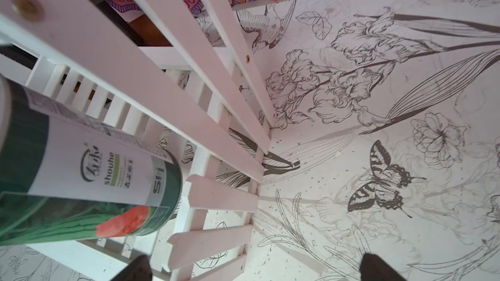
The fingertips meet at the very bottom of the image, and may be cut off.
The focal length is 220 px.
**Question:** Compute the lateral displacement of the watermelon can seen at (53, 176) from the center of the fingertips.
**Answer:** 9 centimeters left

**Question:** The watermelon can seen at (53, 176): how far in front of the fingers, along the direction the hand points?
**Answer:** 2 centimeters

